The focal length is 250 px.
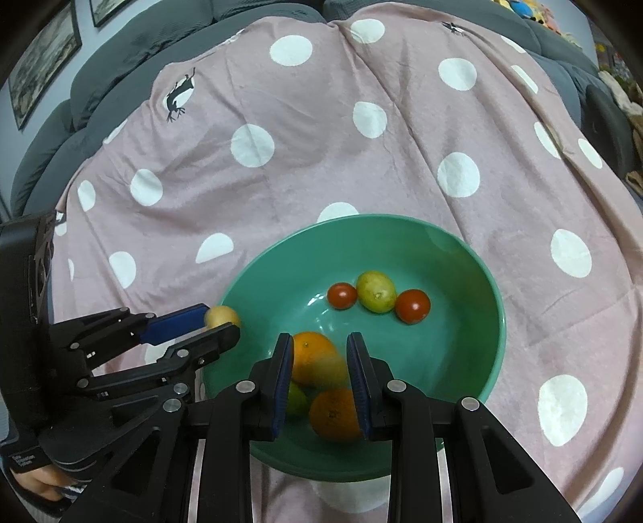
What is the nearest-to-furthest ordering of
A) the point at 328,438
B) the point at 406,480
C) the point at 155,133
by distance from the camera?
1. the point at 406,480
2. the point at 328,438
3. the point at 155,133

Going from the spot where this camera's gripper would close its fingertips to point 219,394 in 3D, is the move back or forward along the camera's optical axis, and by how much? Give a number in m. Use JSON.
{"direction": "back", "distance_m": 0.058}

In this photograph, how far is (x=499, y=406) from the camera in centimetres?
14.4

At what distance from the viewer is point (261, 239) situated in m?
0.386

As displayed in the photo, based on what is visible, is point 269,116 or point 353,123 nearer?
point 269,116

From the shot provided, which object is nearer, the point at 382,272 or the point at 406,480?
the point at 406,480

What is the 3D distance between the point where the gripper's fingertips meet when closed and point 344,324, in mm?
113

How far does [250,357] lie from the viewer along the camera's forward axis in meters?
0.206

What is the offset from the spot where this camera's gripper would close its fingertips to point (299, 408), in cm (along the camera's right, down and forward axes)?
(-1.7, 6.7, 4.5)

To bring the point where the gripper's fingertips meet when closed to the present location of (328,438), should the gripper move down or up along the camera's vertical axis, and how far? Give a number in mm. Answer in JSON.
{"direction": "down", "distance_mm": 74}

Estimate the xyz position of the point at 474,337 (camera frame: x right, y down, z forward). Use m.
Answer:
(0.110, 0.044, 0.149)

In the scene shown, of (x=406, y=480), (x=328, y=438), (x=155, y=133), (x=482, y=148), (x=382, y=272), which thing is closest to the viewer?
(x=406, y=480)

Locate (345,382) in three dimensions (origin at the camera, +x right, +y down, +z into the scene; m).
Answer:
(0.020, 0.085, 0.184)

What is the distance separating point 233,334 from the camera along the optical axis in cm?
15.3

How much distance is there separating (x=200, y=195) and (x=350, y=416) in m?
0.373

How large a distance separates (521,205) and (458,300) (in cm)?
19.9

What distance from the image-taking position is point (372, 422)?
6.5 centimetres

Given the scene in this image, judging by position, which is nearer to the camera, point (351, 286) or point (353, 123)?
point (351, 286)

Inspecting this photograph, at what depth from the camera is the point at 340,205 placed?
0.378 m

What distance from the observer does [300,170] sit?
14.54 inches

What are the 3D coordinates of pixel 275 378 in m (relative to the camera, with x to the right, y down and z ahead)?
(-0.017, 0.037, 0.084)

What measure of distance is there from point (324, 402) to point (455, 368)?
10.3 centimetres

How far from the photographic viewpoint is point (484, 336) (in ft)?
0.432

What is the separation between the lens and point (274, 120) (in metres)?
0.319

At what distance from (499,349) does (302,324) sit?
0.186m

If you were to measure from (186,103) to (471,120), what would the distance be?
0.450 meters

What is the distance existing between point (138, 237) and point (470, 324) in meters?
0.512
